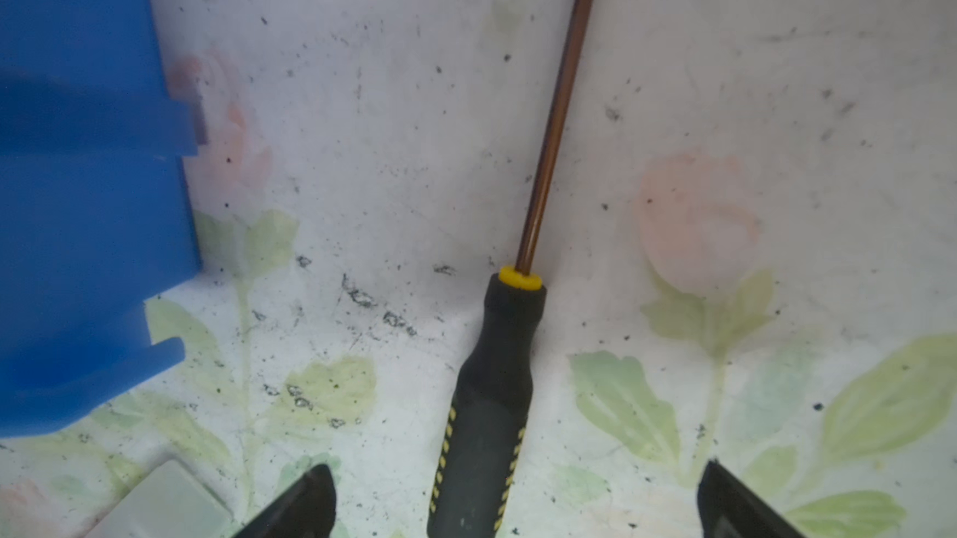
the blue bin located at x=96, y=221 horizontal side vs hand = Left.
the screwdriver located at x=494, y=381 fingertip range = 2.6 cm.
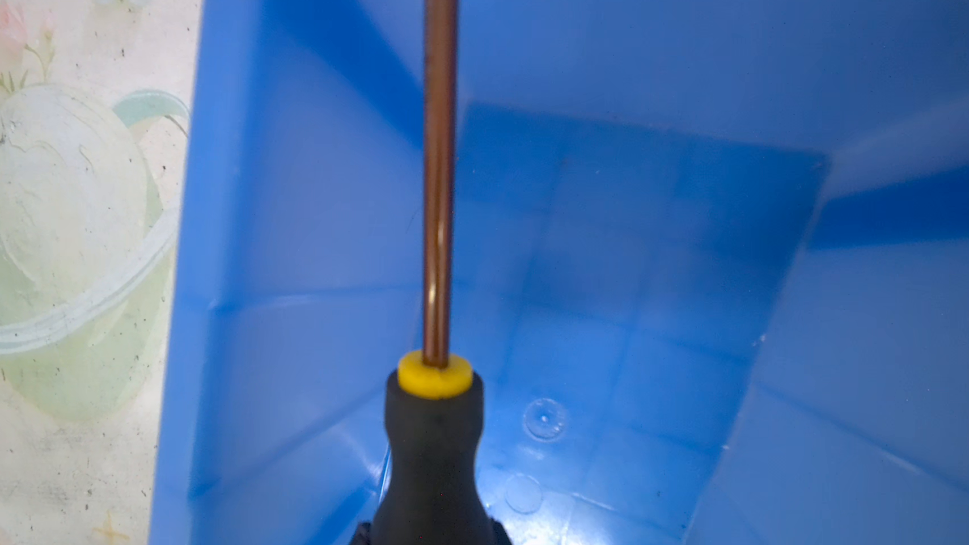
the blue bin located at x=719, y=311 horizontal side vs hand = Right.
